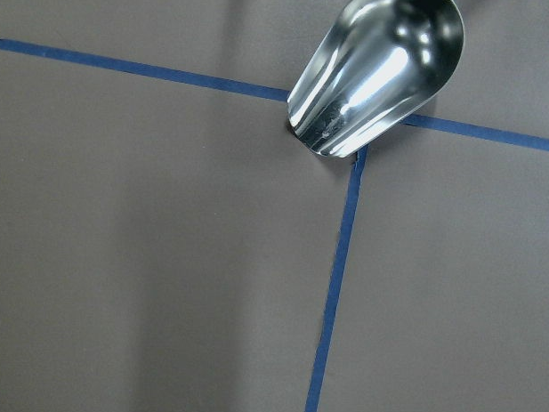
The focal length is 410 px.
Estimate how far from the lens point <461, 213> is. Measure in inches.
13.9 in

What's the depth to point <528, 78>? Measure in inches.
13.9 in

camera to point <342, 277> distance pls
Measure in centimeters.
35.6 cm

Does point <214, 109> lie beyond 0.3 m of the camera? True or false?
true

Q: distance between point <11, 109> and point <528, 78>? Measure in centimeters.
45.2 cm

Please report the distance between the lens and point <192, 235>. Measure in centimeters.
35.9 cm

